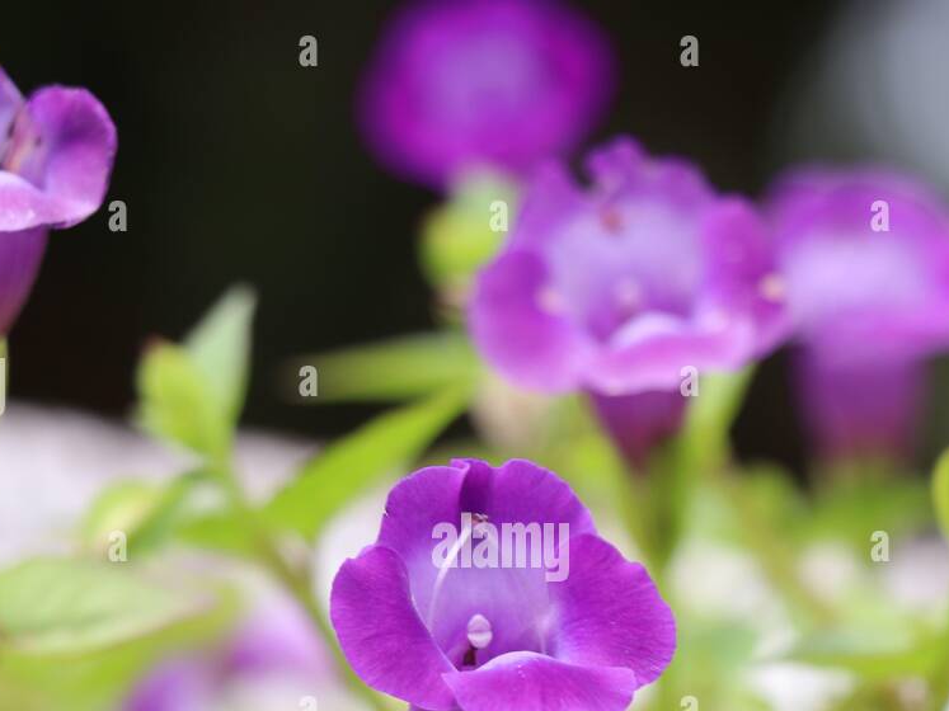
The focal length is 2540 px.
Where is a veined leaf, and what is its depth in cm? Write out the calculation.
Pixel: (358, 462)
Edges: (269, 526), (465, 391)
Apparent size = √((465 − 269)² + (526 − 391)²) = 238 px
Physical size ≈ 2.0 cm
Depth = focal length × physical size ÷ apparent size = 2540 × 2.0 ÷ 238 = 21.3 cm
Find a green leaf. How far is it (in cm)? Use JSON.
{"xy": [83, 607], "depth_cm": 20.4}
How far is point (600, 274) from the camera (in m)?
0.208
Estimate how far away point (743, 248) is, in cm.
20.3
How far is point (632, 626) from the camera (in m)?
0.165
